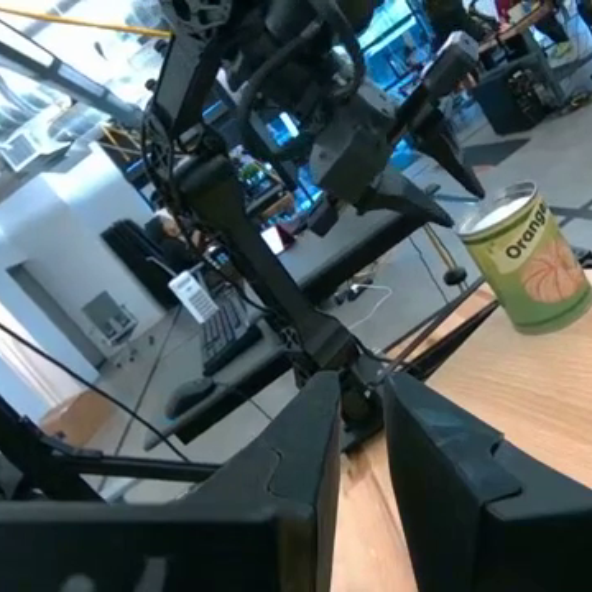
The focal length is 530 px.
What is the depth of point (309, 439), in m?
0.073
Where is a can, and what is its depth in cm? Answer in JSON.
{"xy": [508, 231], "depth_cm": 40.3}
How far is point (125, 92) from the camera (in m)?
4.539
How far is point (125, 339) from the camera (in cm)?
508.7
